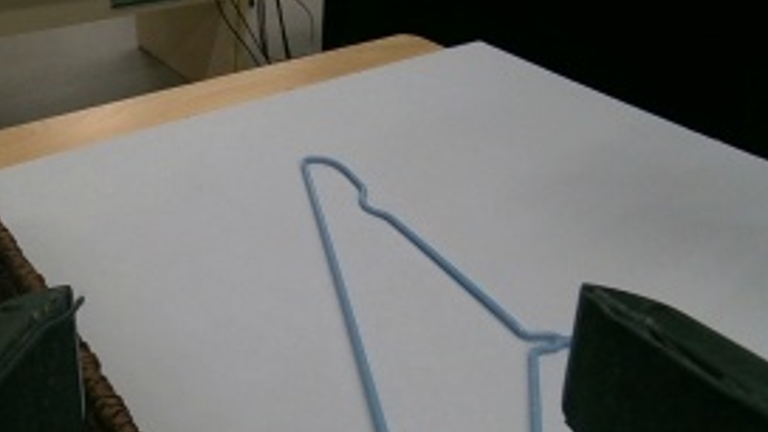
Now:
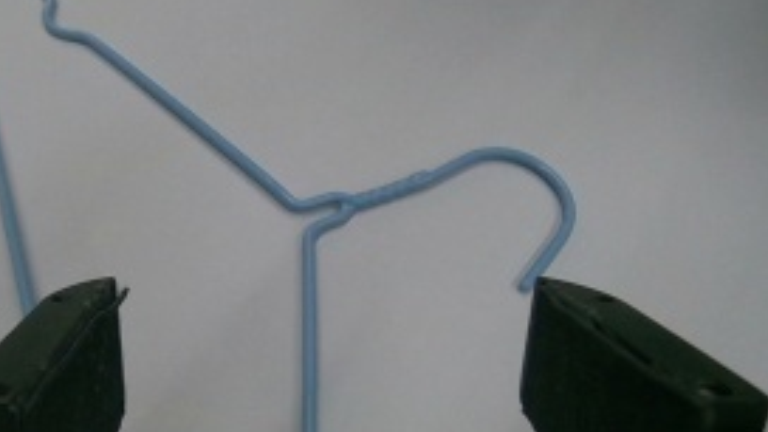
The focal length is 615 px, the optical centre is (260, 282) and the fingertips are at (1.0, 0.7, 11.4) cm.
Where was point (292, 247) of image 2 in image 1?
[521, 361]
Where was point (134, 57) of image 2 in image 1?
[416, 232]
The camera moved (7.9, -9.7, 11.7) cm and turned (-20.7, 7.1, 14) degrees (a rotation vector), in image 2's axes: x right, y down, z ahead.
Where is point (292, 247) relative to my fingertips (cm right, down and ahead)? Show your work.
In image 1: (521, 361)
Lens distortion: small
With the camera's turn undone = (521, 361) rotated by (20.7, -7.1, -14) degrees = (427, 82)
Disparity in y = 82 − 247 = -165 px
Pixels from centre = 82 − 282 = -200 px
Depth = (focal length × move down − pixels from centre × move ahead) / disparity = (615 × (-9.7) − (-200) × 11.7) / (-165) = (-5965.5 − (-2340)) / (-165) = -3625.5 / (-165) = 22.0 cm
Right of the camera = (x − centre x) × depth / focal length = (292 − 260) × 22.0 / 615 = 1.1 cm
Down from the camera = (y − centre y) × depth / focal length = (247 − 282) × 22.0 / 615 = -1.3 cm
Offset = (right, down, depth) − fingertips = (1.1, -1.3, 22.0) − (1.0, 0.7, 11.4) = (0.1, -2.0, 10.6) cm
Would the fingertips close on that exact spot? no
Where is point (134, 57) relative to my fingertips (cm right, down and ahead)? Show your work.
In image 1: (416, 232)
Lens distortion: small
With the camera's turn undone = (416, 232) rotated by (20.7, -7.1, -14) degrees = (303, -35)
Disparity in x = 303 − 134 = 169 px
Pixels from centre = 303 − 260 = 43 px
Depth = (focal length × move right − pixels from centre × move ahead) / disparity = (615 × 7.9 − 43 × 11.7) / 169 = (4858.5 − 503.1) / 169 = 4355.4 / 169 = 25.8 cm
Right of the camera = (x − centre x) × depth / focal length = (134 − 260) × 25.8 / 615 = -5.3 cm
Down from the camera = (y − centre y) × depth / focal length = (57 − 282) × 25.8 / 615 = -9.4 cm
Offset = (right, down, depth) − fingertips = (-5.3, -9.4, 25.8) − (1.0, 0.7, 11.4) = (-6.3, -10.1, 14.4) cm
Would the fingertips close on that exact spot? no
